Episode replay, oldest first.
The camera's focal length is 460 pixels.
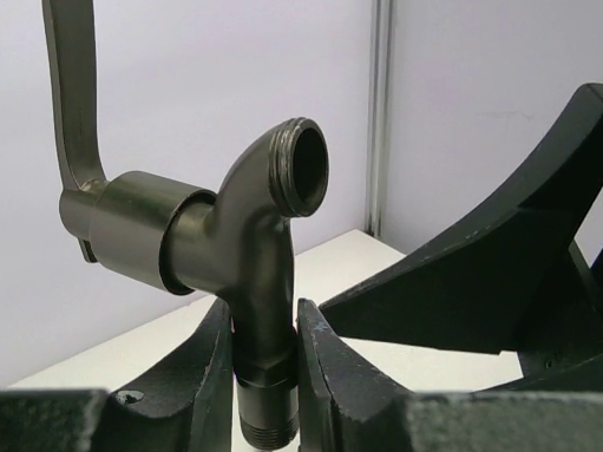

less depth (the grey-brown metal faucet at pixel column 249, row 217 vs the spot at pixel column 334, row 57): The grey-brown metal faucet at pixel column 249, row 217
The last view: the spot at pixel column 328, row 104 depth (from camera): 0.835m
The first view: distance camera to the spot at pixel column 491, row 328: 0.173m
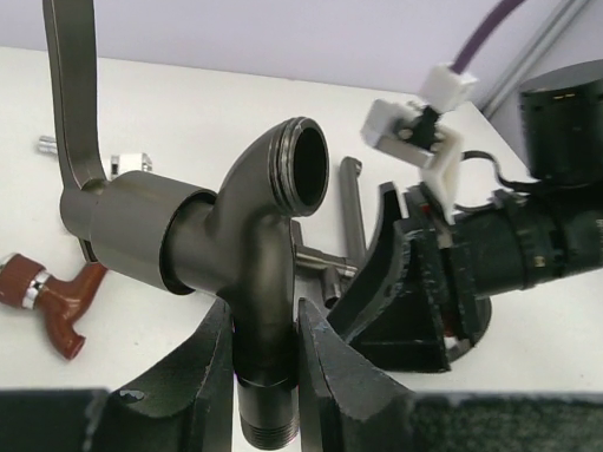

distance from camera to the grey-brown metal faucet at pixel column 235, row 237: 0.102m
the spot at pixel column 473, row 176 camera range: 0.733m
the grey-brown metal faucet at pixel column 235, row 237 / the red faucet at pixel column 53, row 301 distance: 0.284m
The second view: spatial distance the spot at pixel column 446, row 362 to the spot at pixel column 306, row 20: 0.518m
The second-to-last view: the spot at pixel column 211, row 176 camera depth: 0.739m
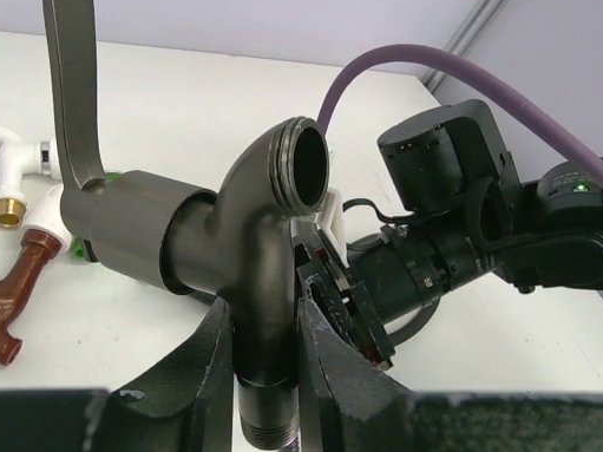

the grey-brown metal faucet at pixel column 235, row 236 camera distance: 0.101m
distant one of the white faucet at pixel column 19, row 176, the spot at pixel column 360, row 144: The spot at pixel column 360, row 144
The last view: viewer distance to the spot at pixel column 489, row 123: 0.292m
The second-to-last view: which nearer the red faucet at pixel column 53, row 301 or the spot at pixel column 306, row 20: The red faucet at pixel column 53, row 301
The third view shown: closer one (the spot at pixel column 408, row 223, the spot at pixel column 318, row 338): The spot at pixel column 318, row 338
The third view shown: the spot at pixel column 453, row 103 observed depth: 0.918m
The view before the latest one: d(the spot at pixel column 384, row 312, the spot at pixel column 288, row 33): 0.485m
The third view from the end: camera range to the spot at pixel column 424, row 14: 0.773m
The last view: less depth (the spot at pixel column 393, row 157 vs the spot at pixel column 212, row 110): The spot at pixel column 393, row 157
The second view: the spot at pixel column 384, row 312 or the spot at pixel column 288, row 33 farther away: The spot at pixel column 288, row 33
